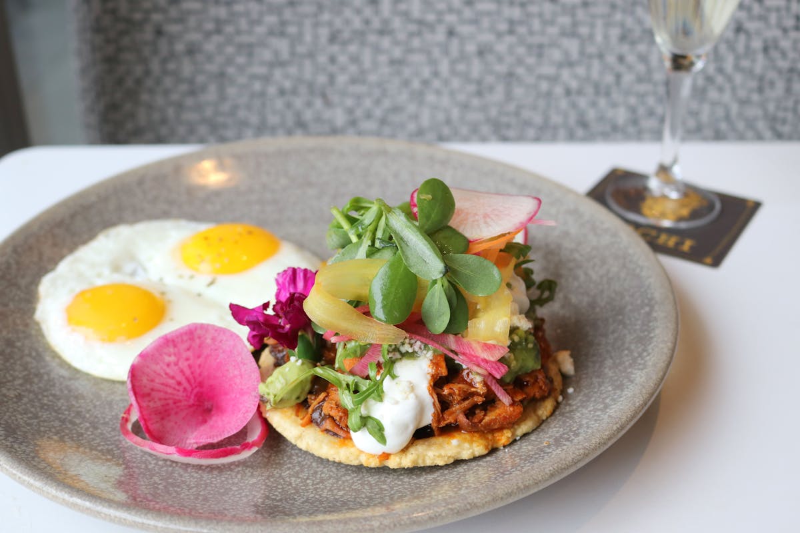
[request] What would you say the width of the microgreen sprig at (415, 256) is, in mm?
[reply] I'd say 55 mm.
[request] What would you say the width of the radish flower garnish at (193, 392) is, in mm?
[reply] I'd say 59 mm.
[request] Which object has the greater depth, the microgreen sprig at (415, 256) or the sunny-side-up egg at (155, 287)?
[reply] The sunny-side-up egg, I'd say.
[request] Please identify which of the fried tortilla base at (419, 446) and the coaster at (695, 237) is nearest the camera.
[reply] Going with the fried tortilla base.
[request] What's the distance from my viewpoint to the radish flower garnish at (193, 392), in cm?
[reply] Maybe 53.6 cm.
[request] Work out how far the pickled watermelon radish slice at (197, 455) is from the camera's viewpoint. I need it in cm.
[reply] I'd say 50.5 cm.
